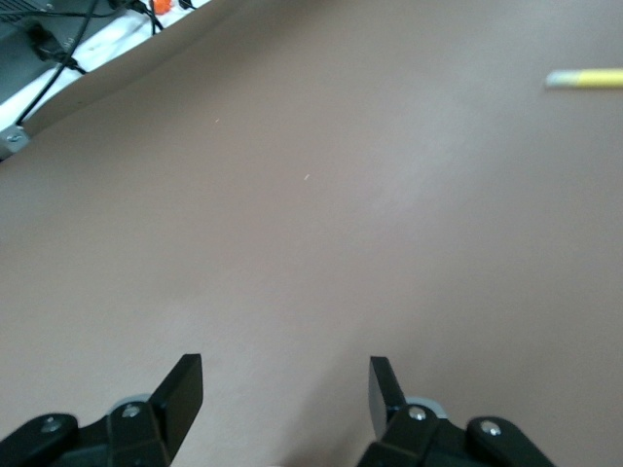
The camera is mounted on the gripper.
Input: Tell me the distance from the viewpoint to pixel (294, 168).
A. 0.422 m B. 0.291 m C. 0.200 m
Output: A. 0.422 m
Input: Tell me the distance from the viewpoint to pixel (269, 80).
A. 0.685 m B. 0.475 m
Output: B. 0.475 m
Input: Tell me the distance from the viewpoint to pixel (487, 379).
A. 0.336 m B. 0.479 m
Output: A. 0.336 m
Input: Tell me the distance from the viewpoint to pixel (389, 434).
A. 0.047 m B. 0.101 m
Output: B. 0.101 m
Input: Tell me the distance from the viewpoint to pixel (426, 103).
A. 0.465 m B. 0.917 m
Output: A. 0.465 m
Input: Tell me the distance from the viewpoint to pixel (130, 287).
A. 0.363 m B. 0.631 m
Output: A. 0.363 m
